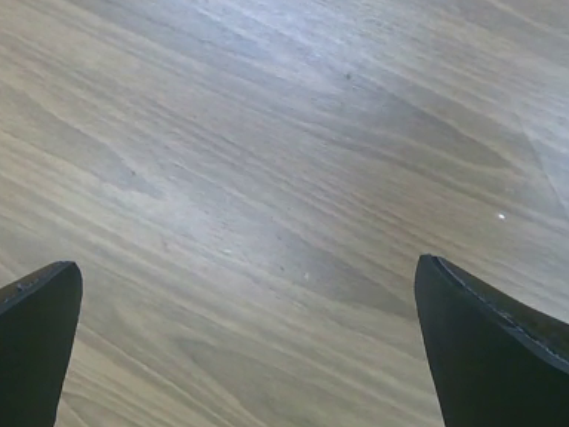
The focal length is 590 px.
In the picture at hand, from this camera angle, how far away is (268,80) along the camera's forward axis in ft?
0.83

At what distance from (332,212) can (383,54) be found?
0.228ft

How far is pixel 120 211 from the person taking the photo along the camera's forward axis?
288 millimetres

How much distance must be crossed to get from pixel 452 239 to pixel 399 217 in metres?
0.02

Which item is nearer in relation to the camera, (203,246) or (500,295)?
(500,295)

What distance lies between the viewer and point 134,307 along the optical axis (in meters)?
0.29

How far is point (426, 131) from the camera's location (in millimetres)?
238

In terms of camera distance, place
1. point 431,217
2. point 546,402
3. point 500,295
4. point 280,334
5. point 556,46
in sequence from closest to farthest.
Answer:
point 546,402
point 500,295
point 556,46
point 431,217
point 280,334

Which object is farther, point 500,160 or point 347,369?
point 347,369

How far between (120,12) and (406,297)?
0.18 m

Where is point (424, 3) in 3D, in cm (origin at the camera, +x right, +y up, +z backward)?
(5.5, 8.3, -23.0)

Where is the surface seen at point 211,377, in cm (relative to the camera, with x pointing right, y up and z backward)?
(-3.6, -8.0, -28.7)

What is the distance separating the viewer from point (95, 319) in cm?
30.3

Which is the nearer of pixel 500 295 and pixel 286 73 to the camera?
pixel 500 295

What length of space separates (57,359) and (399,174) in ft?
0.52

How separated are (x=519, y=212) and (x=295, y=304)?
0.337 ft

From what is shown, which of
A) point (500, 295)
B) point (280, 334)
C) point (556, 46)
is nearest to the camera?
point (500, 295)

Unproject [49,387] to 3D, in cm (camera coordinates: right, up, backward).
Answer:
(-5.2, -3.8, -12.8)

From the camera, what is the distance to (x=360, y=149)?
0.25 meters

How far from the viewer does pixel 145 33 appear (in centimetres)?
26.8

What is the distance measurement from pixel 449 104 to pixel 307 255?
0.288 ft

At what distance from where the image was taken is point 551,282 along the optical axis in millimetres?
233

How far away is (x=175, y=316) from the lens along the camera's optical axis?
0.29m
